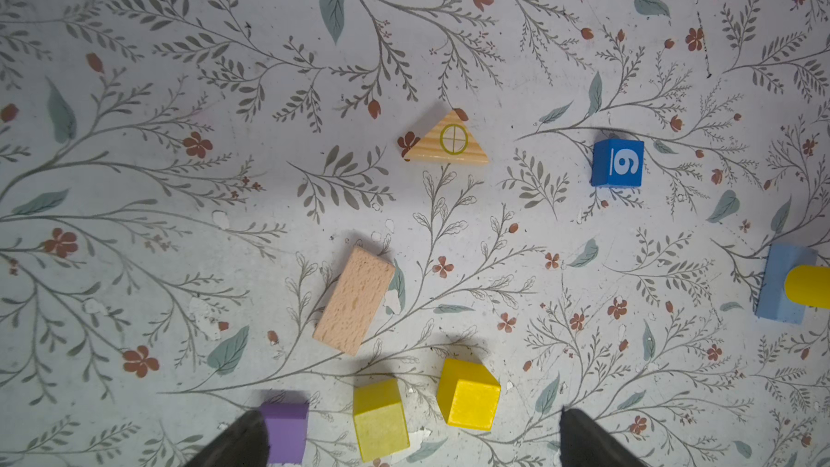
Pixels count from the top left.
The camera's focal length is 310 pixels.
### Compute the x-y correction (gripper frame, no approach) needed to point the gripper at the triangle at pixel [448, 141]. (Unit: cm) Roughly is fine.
To center the triangle at pixel [448, 141] on the tool axis, the gripper moves 2 centimetres right and 6 centimetres up.

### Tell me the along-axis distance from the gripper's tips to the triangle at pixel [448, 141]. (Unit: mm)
The remaining forward travel before the fingers are even with the triangle at pixel [448, 141] is 144 millimetres.

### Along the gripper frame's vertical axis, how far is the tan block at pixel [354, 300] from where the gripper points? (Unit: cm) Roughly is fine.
The gripper's vertical error to the tan block at pixel [354, 300], expressed in its own frame, is 3 centimetres down.

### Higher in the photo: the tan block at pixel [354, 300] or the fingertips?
In the photo, the tan block at pixel [354, 300] appears higher than the fingertips.

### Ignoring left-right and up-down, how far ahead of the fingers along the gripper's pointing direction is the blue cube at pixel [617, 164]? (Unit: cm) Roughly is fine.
Ignoring sideways offset, the blue cube at pixel [617, 164] is ahead of the fingertips along the approach axis by 16 centimetres.

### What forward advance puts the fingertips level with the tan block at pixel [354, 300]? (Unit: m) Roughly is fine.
The gripper's remaining advance to be level with the tan block at pixel [354, 300] is 0.10 metres.

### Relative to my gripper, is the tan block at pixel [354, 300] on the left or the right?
Relative to my fingers, the tan block at pixel [354, 300] is on my left.

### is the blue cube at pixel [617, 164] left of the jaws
No.

